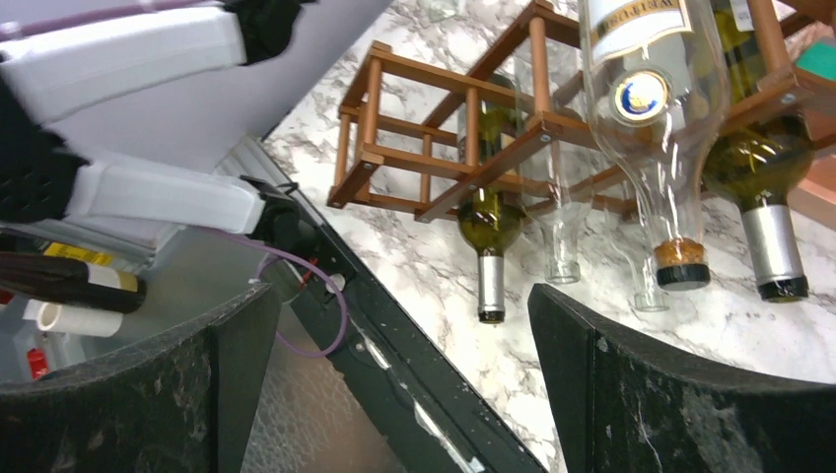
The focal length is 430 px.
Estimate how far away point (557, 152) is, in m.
0.378
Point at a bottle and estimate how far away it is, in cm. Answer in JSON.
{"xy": [758, 163], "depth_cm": 32.0}
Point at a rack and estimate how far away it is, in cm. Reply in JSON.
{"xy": [794, 89], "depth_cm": 26.8}
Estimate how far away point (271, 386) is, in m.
0.613
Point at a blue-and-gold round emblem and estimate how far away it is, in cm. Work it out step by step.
Position in the image: (640, 98)
Edge pixels: (641, 71), (641, 121)
Size in pixels = 121 - 71 = 50 px
True size ~ 3.2 cm
Depth = focal length * true size / size in pixels = 430 * 3.2 / 50 = 27.5 cm
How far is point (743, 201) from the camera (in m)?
0.325
